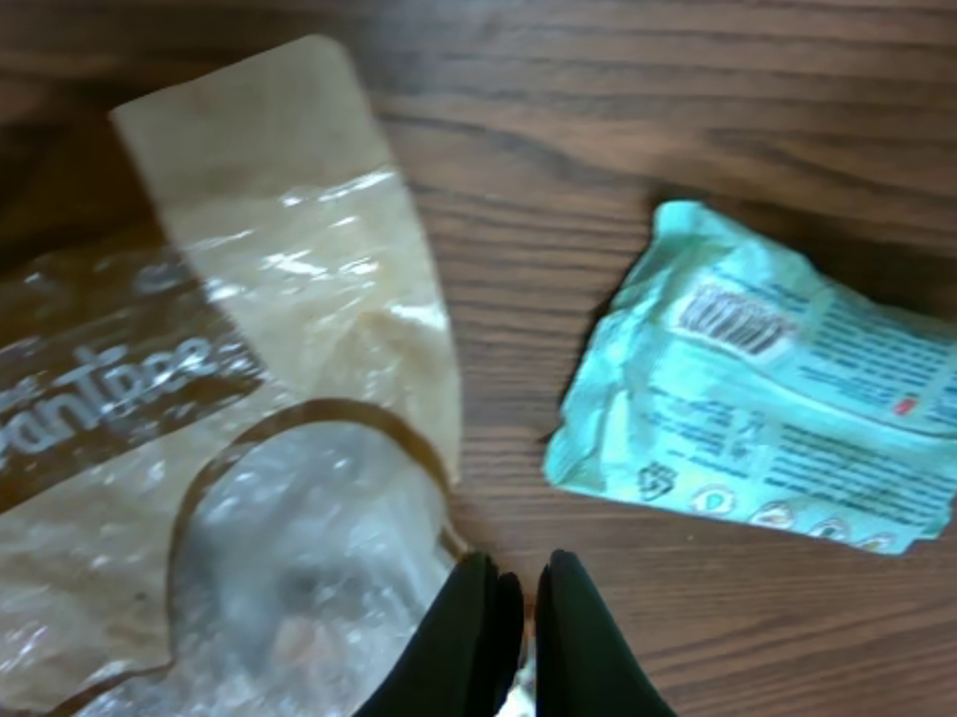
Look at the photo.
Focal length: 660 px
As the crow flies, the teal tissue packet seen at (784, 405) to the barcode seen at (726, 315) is 3.0 centimetres.
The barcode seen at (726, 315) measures 1.2 centimetres across.
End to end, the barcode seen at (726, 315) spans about 2.5 centimetres.
